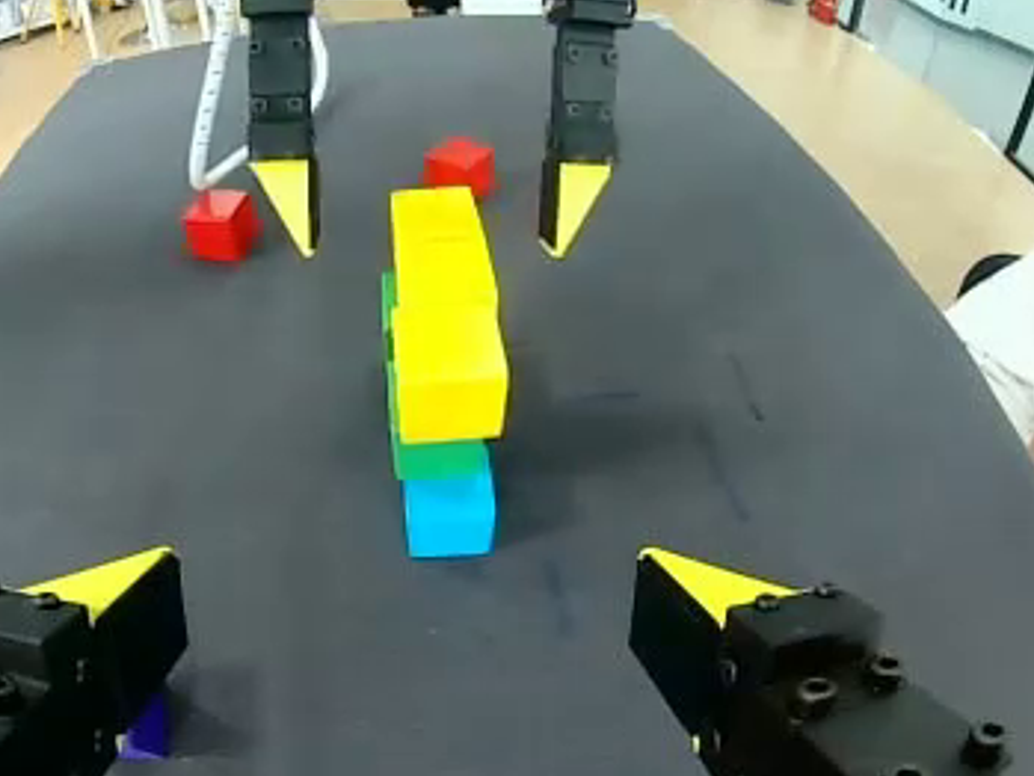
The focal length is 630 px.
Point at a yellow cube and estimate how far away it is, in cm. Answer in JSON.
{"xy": [448, 348], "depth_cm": 17.3}
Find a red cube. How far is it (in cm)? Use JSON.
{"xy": [223, 220], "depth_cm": 32.3}
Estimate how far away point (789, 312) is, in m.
0.304
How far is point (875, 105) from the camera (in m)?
2.299
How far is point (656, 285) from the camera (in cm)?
31.9
